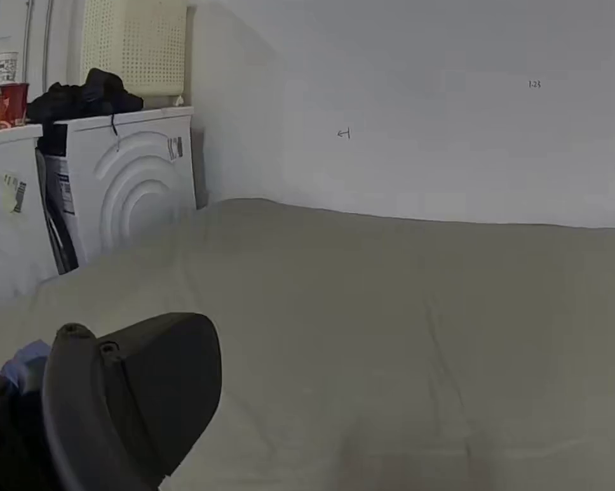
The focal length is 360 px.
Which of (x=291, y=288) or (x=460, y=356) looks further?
(x=291, y=288)

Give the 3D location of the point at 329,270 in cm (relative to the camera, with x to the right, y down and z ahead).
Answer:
(4.8, 5.7, 82.9)

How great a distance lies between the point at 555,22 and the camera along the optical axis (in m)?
0.77

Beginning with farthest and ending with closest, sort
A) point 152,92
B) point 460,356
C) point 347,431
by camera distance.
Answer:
point 152,92 → point 460,356 → point 347,431

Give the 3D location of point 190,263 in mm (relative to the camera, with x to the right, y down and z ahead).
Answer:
(-285, 53, 872)

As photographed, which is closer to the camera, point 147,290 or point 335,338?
point 335,338

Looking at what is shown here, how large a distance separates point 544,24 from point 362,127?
71.5cm

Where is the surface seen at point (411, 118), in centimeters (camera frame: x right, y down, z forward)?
(33.2, -41.5, 109.1)

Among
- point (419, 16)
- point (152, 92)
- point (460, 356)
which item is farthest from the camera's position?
point (152, 92)

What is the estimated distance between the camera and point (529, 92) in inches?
35.32

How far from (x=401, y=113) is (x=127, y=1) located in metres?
1.02

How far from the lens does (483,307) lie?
24.61 inches

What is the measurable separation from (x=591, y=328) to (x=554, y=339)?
0.263 ft

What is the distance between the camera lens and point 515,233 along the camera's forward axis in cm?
93.6

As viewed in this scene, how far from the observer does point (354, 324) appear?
63.3 cm

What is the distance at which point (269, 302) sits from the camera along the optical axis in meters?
0.71

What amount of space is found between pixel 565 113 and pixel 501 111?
0.22 meters

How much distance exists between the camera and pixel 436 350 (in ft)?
1.78

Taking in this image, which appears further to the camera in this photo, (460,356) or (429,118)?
(429,118)

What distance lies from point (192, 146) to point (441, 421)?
4.698 ft

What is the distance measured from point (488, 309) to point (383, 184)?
69.7 cm

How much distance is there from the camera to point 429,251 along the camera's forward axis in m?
0.88

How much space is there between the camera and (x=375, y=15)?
100.8 centimetres
